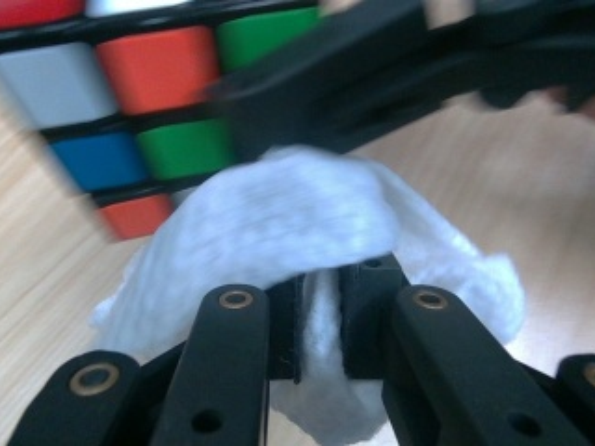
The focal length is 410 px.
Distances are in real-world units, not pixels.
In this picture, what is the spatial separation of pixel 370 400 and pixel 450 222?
12.9cm

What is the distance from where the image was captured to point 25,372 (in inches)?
6.25

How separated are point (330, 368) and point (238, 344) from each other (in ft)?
0.10

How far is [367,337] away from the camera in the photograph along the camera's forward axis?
0.08 meters

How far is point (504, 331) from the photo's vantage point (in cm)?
9.1

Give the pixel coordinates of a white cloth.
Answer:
(296, 223)

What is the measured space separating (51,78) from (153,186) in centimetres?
4.1

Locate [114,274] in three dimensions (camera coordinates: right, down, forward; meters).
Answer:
(-0.083, 0.023, 0.177)

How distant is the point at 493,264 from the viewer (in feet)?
0.30

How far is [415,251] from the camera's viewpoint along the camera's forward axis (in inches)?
3.78

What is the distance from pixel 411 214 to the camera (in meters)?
0.10

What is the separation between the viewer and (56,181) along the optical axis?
0.20 meters

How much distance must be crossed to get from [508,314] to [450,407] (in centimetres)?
4.7

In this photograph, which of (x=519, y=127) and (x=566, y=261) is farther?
(x=519, y=127)

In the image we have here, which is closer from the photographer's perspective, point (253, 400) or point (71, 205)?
point (253, 400)

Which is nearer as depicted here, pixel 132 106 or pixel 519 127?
pixel 132 106

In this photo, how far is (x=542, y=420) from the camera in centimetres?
4.8

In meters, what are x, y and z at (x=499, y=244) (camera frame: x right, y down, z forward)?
(0.092, 0.010, 0.191)
